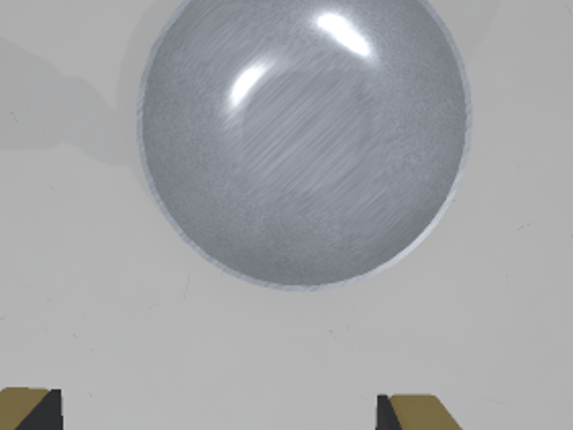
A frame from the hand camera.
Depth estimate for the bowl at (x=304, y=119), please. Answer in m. Approximately 0.394 metres.
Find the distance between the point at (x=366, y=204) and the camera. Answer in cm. Approximately 39.0 centimetres.
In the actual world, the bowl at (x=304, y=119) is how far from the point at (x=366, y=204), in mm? Approximately 59 millimetres.
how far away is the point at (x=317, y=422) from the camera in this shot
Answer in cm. Approximately 41.0 centimetres.
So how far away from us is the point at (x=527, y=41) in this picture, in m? Approximately 0.396 metres.
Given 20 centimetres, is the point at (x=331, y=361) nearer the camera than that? Nope.
